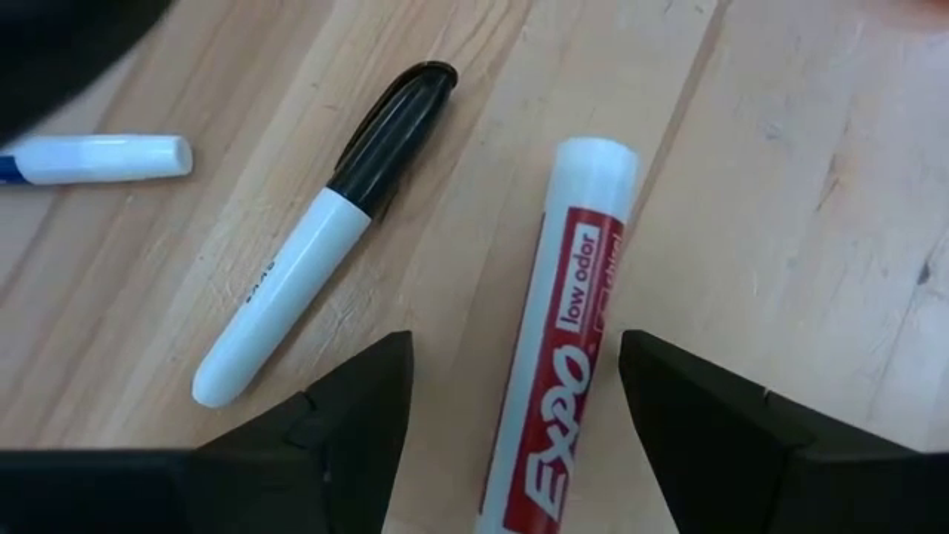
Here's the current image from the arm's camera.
Q: If y counts upward from the bottom of the image, does min(y of the black-capped marker near (321, 236), y of the red label near (561, 356)) equal the y of the black-capped marker near (321, 236)?
A: No
Q: Tapping the black-capped marker near (321, 236) on its right side as the camera sees it: will that move the black-capped marker near (321, 236) away from the red label near (561, 356)?
A: Yes
Q: As the camera sees it, on which side, left or right, is the black-capped marker near (321, 236) free to be touched without a sideways swipe also catching the red label near (561, 356)?
A: Left
Q: If a waterline drawn on the image rose steadily from its bottom edge, which of the red label near (561, 356) or the black-capped marker near (321, 236) would it reach first?
A: The red label
